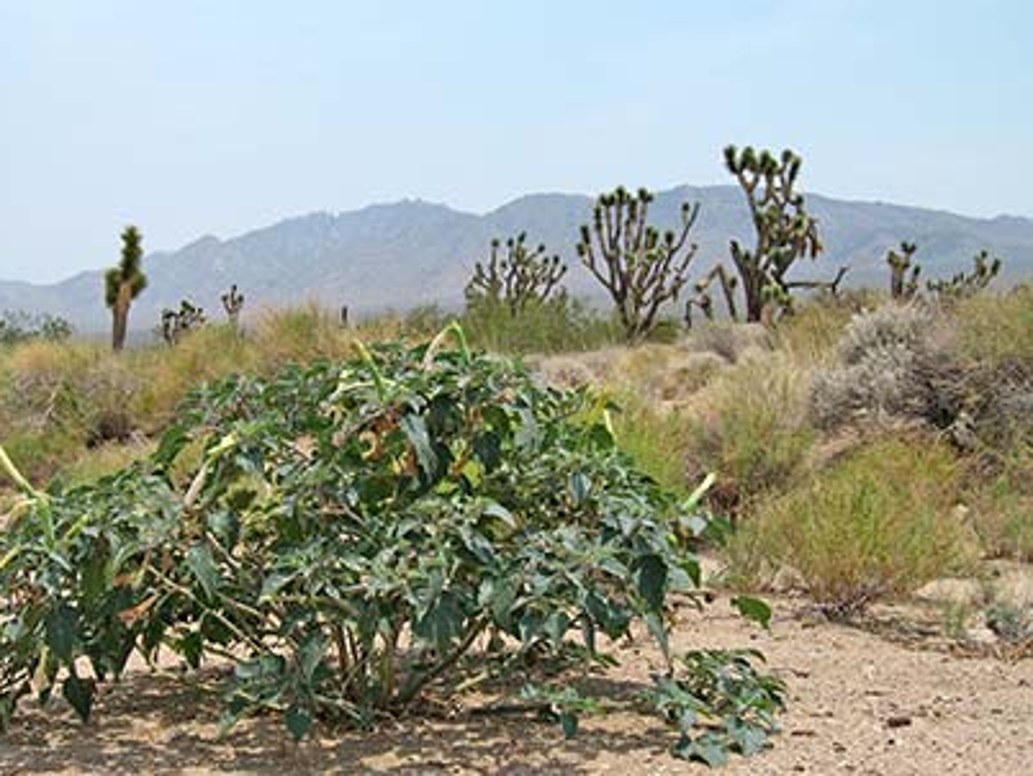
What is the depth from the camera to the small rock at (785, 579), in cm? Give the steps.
Opposite edges: (768, 582), (804, 582)
Actual size across the line of sight ≈ 17.6 cm
Size in the image = 804 − 768 = 36 px
Focal length ≈ 1440 px
Distance = focal length × actual size / size in the image = 1440 × 17.6 / 36 = 704.0 cm
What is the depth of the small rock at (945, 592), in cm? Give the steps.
Opposite edges: (914, 592), (984, 592)
Actual size across the line of sight ≈ 33.7 cm
Size in the image = 984 − 914 = 70 px
Distance = focal length × actual size / size in the image = 1440 × 33.7 / 70 = 693.3 cm
